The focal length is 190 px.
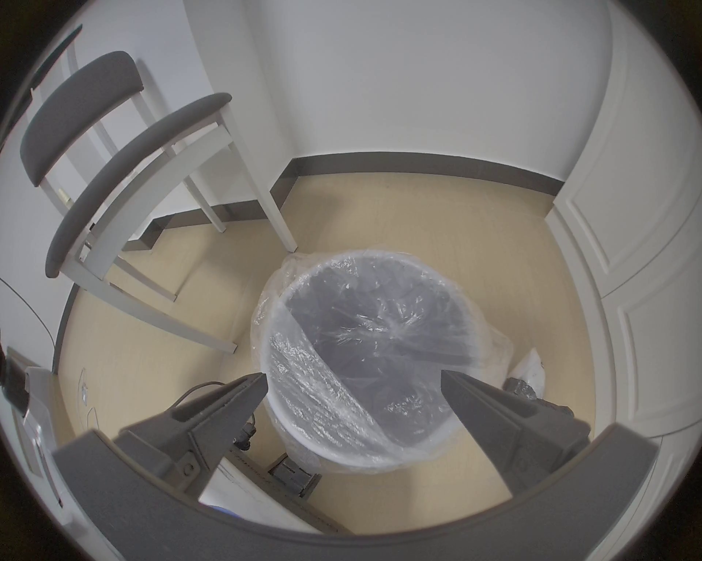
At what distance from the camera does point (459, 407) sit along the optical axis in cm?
7.3

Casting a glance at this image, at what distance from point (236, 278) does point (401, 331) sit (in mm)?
528

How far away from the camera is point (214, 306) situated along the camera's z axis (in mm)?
505

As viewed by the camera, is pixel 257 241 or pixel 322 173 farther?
pixel 322 173

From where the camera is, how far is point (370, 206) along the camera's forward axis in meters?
0.633

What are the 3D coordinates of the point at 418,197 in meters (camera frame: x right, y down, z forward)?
(0.247, -0.305, 0.634)

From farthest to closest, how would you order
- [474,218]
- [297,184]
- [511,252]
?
[297,184] > [474,218] > [511,252]

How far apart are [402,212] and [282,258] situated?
417 millimetres

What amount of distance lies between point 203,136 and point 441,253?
59.4 cm

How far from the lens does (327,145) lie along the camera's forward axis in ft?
2.142

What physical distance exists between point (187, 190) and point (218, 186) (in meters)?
0.185

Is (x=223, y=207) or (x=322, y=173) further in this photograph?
(x=322, y=173)

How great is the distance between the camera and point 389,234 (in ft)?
1.842

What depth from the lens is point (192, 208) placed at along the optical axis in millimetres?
630

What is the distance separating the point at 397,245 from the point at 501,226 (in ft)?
1.283

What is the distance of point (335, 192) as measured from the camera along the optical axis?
2.282 ft

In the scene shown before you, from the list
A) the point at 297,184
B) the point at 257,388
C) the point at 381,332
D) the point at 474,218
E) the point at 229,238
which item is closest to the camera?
the point at 257,388

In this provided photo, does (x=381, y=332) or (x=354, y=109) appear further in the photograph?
(x=354, y=109)

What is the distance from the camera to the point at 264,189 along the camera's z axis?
38.3 cm

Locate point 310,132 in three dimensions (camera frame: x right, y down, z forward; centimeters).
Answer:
(-15.8, -57.7, 60.9)

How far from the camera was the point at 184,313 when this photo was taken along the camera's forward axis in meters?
0.507

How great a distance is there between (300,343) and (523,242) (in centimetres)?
72.8

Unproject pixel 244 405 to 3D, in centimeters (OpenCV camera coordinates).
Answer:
(-4.7, 5.4, 6.6)
